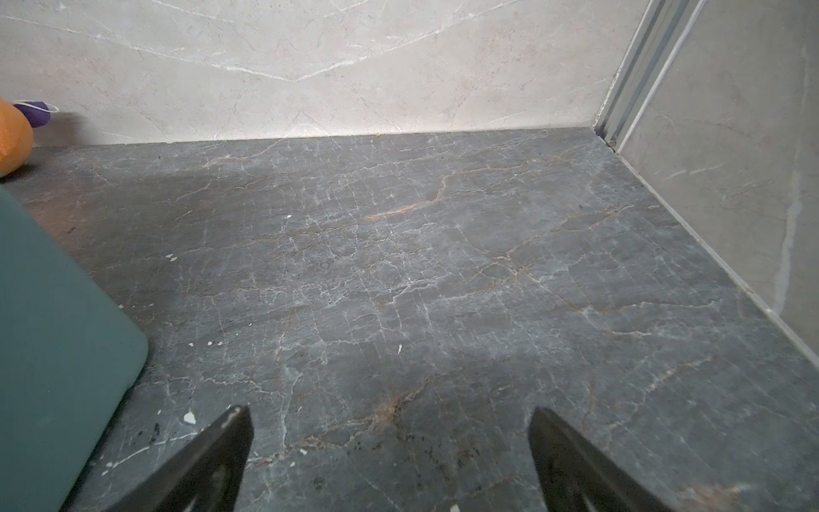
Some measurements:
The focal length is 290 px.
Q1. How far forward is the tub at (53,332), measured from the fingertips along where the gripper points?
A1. Along the tool axis, the tub at (53,332) sits beyond the tool tip by 4.8 cm.

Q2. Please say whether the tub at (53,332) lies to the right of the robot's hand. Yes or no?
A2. No

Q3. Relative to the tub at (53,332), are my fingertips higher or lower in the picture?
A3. The fingertips are lower in the picture.

